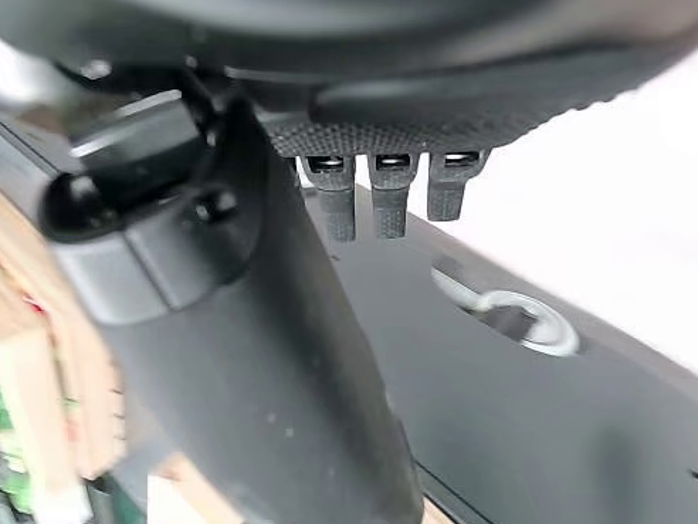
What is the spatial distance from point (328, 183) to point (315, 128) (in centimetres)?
6.1

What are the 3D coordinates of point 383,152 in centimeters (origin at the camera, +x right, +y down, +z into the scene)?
(0.7, -2.2, 8.8)

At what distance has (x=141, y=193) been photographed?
0.054 metres

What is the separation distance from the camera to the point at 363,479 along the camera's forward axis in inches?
2.93

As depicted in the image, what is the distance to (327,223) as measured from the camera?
0.169 meters

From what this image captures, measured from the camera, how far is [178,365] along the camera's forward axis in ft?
0.178

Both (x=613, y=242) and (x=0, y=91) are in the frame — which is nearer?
(x=0, y=91)

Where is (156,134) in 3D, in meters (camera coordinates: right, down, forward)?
(-0.023, -0.015, 0.051)

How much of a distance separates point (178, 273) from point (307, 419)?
3.0 centimetres

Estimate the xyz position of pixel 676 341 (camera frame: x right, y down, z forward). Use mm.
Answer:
(429, 105, 565)

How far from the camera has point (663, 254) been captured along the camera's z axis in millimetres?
546

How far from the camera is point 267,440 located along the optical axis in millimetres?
62

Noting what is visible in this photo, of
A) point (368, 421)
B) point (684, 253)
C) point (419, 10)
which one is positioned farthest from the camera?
point (684, 253)

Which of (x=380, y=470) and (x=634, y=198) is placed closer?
(x=380, y=470)

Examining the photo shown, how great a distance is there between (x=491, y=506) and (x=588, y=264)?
1.244ft

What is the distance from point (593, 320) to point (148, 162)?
2.233 ft

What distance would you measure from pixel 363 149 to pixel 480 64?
3.6cm

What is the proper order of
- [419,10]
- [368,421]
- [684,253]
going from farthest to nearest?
1. [684,253]
2. [368,421]
3. [419,10]

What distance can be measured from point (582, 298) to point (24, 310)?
76.3cm

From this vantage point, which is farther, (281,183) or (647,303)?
(647,303)

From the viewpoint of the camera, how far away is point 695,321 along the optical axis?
54.5cm

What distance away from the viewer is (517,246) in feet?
2.122

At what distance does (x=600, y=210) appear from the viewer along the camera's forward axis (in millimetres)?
571
